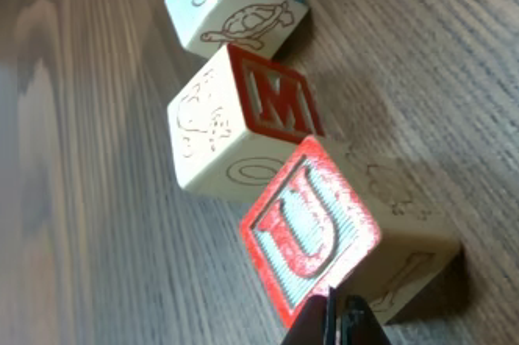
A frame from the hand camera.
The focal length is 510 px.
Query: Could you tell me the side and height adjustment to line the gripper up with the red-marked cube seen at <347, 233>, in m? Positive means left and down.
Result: -0.002, -0.014
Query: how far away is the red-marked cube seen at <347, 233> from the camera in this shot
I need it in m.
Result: 0.095
